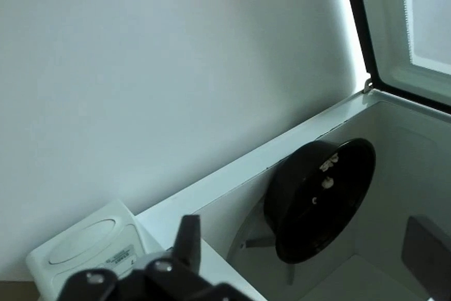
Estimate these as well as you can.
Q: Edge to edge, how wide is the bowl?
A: Approx. 16 centimeters.
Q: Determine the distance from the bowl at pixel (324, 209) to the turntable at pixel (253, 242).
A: Approx. 12 centimeters.
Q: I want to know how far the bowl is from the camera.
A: Approx. 55 centimeters.
